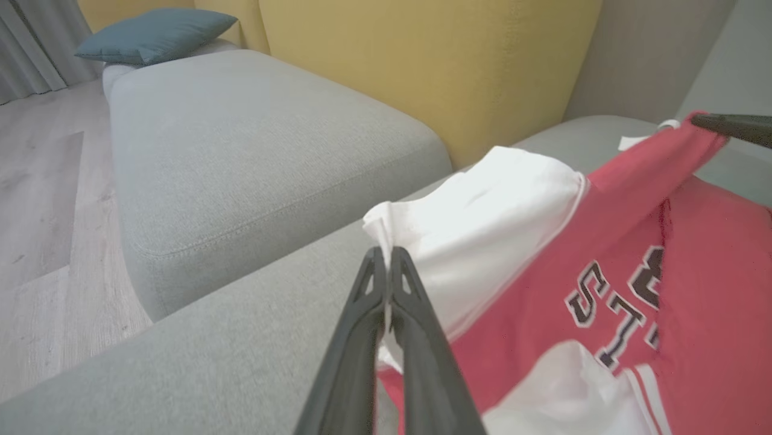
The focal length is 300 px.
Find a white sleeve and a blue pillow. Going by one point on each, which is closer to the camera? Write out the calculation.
White sleeve: at (482, 212), depth ~ 15.0 cm
Blue pillow: at (157, 32), depth ~ 106.5 cm
Depths: 15.0 < 106.5
Closer: white sleeve
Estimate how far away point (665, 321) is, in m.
0.202
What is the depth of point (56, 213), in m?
0.970
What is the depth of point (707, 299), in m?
0.209
